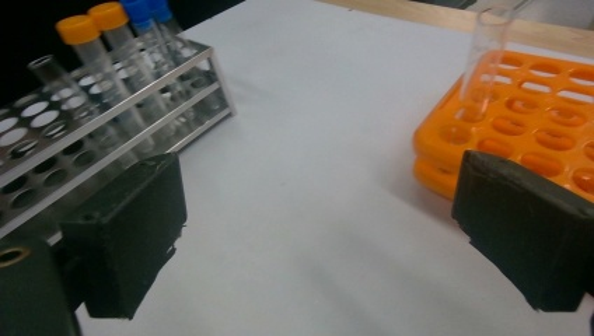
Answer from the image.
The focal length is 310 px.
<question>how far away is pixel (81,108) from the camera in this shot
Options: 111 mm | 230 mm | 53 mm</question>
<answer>230 mm</answer>
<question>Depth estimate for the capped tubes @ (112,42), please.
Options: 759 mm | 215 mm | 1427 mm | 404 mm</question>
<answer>215 mm</answer>
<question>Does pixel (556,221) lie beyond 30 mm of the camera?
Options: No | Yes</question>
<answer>Yes</answer>
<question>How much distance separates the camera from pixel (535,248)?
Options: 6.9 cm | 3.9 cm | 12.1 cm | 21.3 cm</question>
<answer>6.9 cm</answer>
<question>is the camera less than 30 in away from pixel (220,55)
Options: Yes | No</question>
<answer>Yes</answer>
